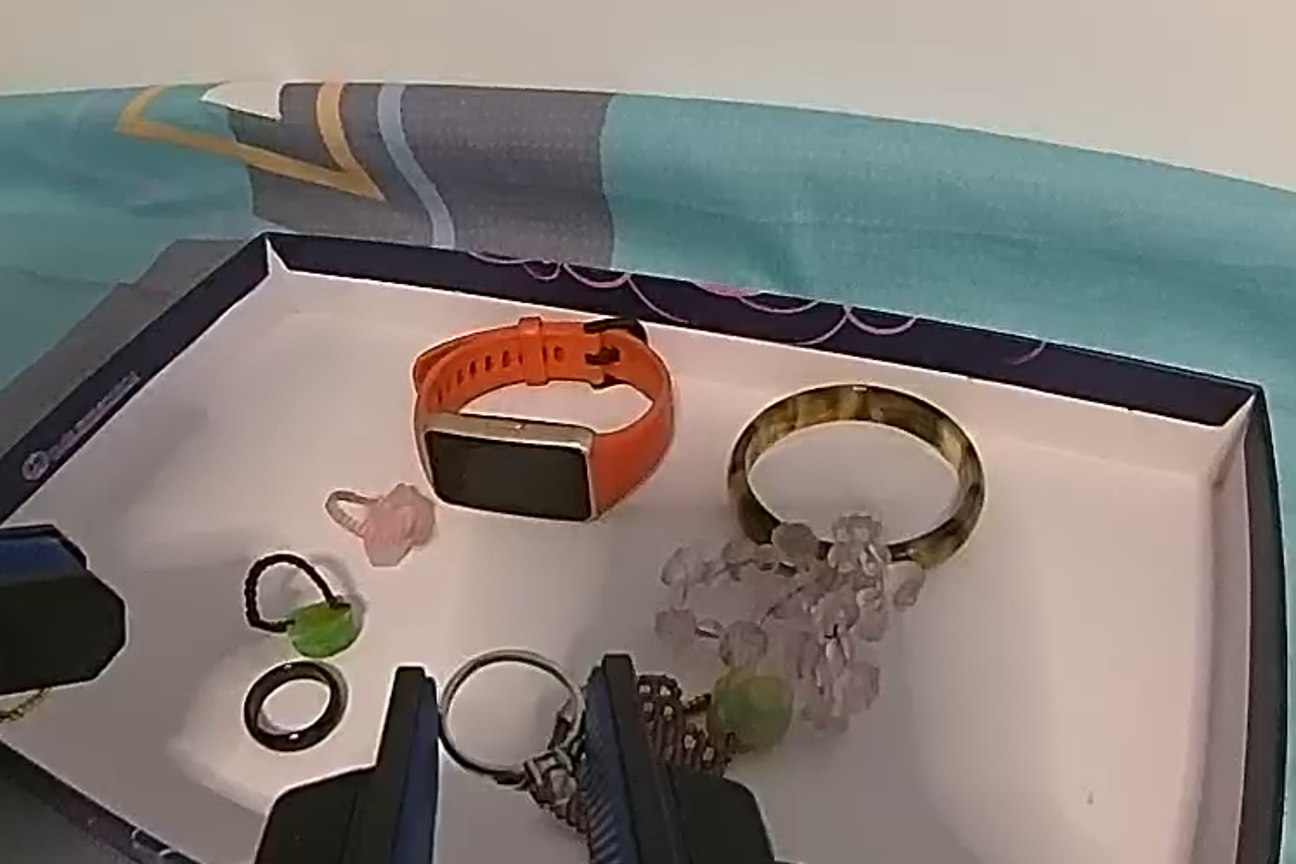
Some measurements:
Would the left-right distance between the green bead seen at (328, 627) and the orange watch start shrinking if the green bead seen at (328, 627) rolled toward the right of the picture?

yes

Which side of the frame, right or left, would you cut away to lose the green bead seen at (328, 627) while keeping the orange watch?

left

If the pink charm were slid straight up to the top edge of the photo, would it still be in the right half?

no

